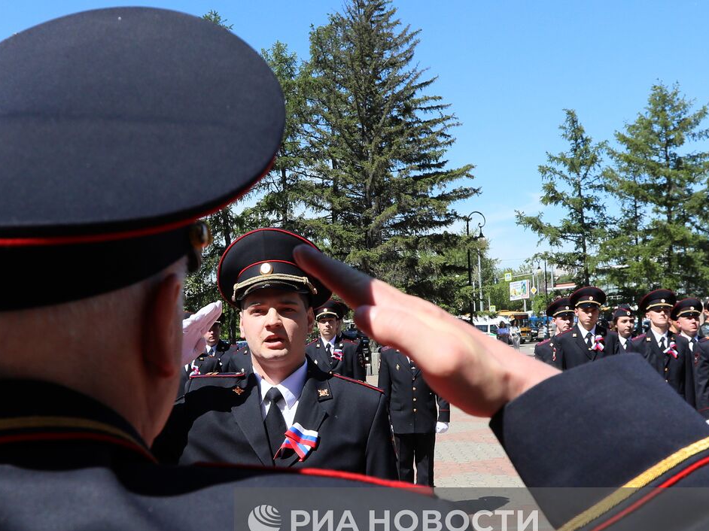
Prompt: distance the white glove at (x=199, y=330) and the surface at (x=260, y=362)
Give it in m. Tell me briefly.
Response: ~0.82 m

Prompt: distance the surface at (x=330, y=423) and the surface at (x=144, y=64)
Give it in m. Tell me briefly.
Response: ~1.78 m

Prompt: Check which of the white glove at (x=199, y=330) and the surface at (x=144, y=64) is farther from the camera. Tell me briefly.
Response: The white glove at (x=199, y=330) lies farther out.

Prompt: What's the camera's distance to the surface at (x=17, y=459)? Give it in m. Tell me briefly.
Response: Close to 1.16 m.

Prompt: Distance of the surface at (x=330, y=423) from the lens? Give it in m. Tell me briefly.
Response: 2.86 m from the camera.

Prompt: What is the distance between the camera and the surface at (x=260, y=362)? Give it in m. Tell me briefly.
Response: I'd estimate 3.06 m.

